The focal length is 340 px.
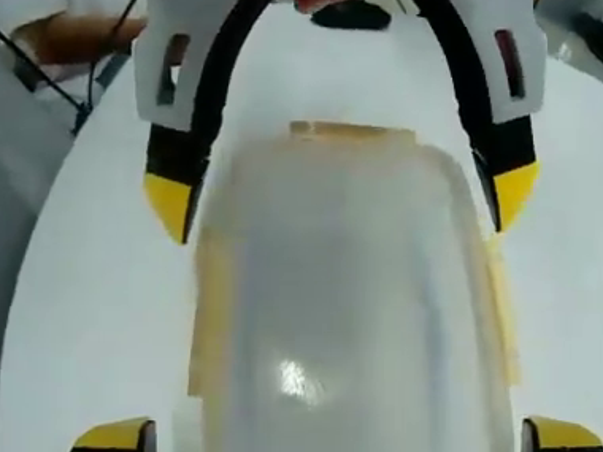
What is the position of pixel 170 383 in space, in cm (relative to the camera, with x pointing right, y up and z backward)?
(-7.4, -8.3, -16.0)

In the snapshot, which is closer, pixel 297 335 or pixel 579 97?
pixel 297 335

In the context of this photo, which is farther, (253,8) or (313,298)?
(313,298)

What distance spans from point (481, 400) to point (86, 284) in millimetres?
257

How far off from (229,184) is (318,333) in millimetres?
119

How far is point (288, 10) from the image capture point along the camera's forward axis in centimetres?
40.3

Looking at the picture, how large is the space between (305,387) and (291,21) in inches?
16.38

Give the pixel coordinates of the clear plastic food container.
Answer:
[348, 351]

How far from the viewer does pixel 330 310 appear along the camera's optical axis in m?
0.181

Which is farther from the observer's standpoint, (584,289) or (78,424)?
(584,289)

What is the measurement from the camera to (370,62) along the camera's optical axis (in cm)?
32.6

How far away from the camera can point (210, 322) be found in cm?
17.8

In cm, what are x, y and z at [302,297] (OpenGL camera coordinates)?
(0.0, -4.0, -18.5)

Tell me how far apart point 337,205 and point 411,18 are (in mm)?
385

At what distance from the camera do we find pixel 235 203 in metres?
0.222

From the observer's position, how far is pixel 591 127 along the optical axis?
1.036ft

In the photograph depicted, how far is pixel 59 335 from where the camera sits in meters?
0.171

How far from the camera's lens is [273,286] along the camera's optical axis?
0.189 metres
